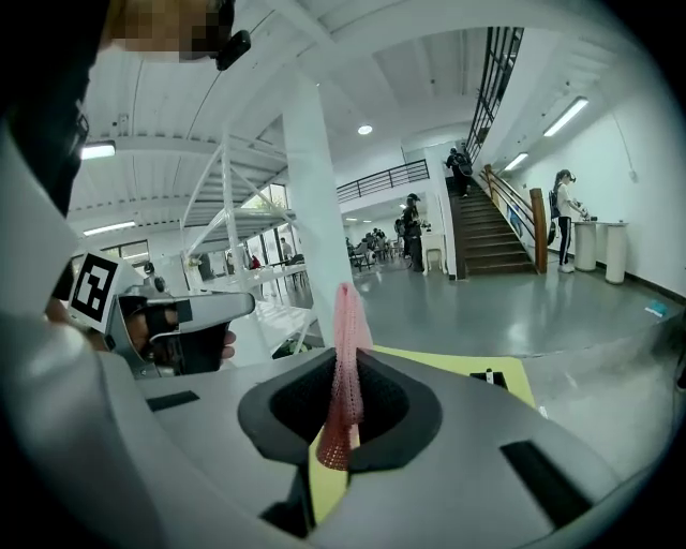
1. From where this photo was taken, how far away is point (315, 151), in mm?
Approximately 957 millimeters
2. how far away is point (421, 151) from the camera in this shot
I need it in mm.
Approximately 4810 millimeters
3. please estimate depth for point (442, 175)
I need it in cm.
Approximately 202.6 centimeters
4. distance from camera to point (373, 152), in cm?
Approximately 544.9 centimeters
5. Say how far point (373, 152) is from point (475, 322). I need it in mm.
Approximately 6546 millimeters
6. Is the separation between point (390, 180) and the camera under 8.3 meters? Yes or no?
Yes
